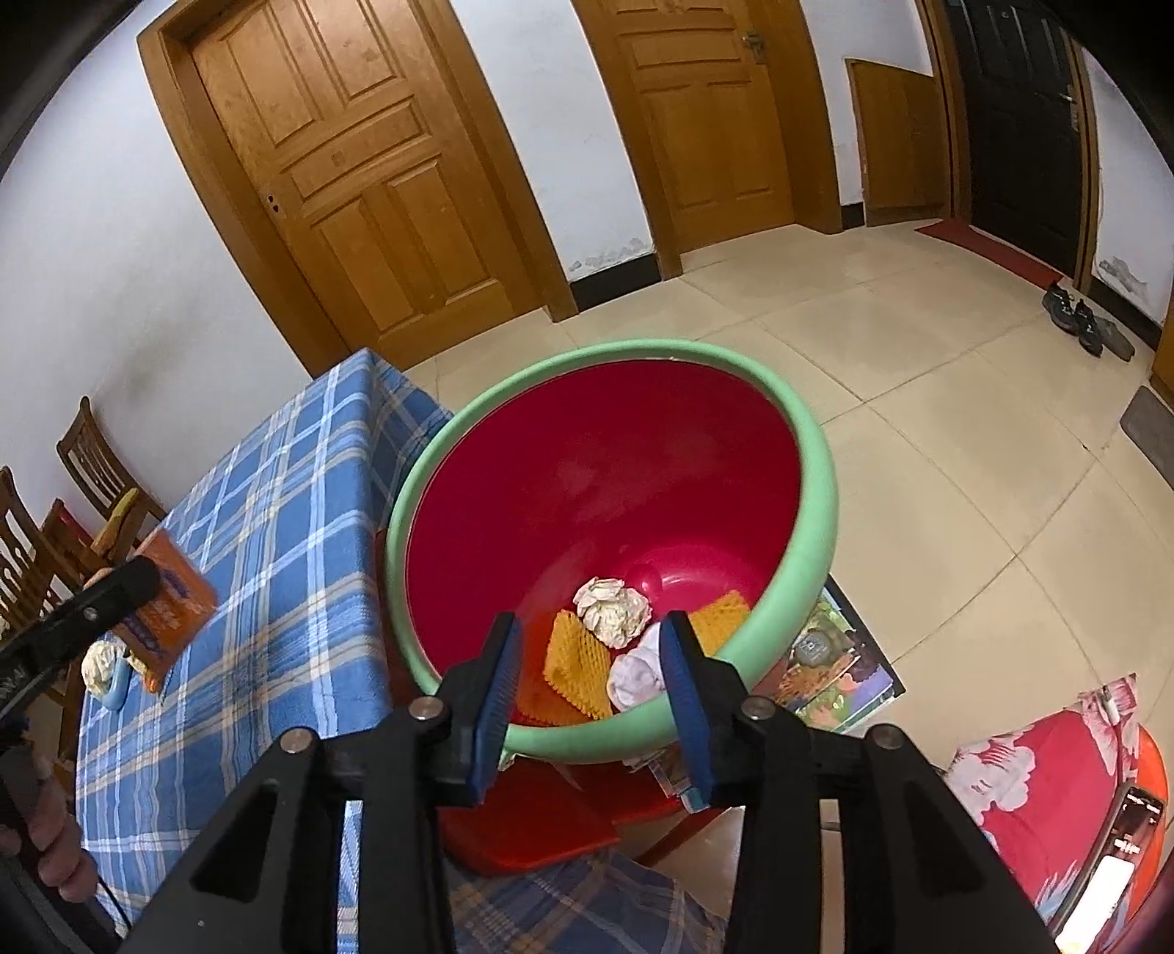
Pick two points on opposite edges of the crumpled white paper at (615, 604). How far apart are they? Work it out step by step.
Actual size ≈ 5.5 cm
Edges: (590, 632), (631, 588)
Apparent size = sqrt((631 - 590)^2 + (632 - 588)^2) = 60 px
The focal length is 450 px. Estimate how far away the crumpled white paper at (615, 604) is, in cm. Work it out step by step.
Distance from the camera = focal length * actual size / apparent size = 450 * 5.5 / 60 = 41.2 cm
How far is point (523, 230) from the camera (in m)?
1.272
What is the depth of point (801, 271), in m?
1.357
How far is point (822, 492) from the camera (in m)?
0.151
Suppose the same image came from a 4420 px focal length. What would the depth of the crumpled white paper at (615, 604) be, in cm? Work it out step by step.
Distance from the camera = focal length * actual size / apparent size = 4420 * 5.5 / 60 = 405.2 cm
